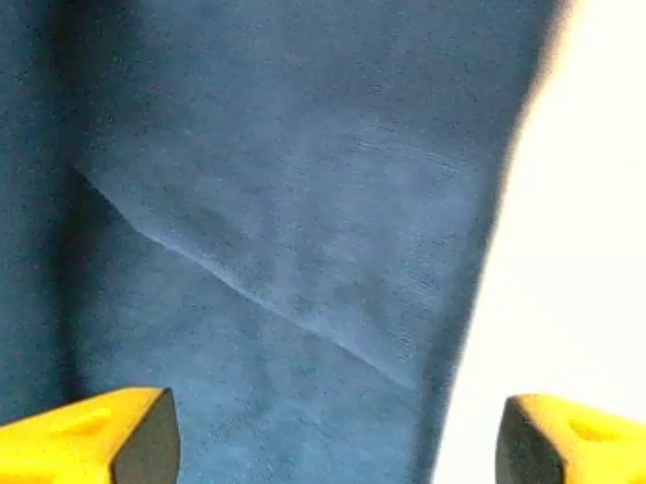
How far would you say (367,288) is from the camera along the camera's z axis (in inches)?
5.93

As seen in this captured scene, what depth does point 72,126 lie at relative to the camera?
17.5cm

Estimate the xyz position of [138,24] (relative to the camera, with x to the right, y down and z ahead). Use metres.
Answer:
(-0.042, -0.049, 0.160)

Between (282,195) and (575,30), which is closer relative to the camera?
(575,30)

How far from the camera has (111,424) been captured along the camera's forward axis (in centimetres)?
8.1

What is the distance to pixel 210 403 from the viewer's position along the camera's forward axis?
181mm

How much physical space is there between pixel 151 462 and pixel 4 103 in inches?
3.83

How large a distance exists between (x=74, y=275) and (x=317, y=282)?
7.0 centimetres

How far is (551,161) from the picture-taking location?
0.415 feet

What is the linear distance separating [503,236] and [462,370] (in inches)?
1.16

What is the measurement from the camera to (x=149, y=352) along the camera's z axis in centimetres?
18.6

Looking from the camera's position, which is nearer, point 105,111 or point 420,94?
point 420,94

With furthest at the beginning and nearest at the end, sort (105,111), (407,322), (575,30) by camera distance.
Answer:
(105,111) > (407,322) > (575,30)

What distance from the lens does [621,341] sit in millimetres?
129

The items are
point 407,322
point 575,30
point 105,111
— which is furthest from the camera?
point 105,111

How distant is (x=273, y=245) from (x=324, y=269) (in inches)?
0.52

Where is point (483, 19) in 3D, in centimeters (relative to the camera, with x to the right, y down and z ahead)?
(2.8, -3.9, 12.3)

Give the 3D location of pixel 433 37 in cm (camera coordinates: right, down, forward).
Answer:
(2.0, -3.7, 12.9)

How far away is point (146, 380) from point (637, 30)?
0.463 feet

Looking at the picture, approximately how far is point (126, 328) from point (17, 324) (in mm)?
26

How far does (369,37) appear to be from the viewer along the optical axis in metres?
0.135

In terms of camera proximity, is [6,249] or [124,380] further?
[124,380]

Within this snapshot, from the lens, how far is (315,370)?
0.535ft
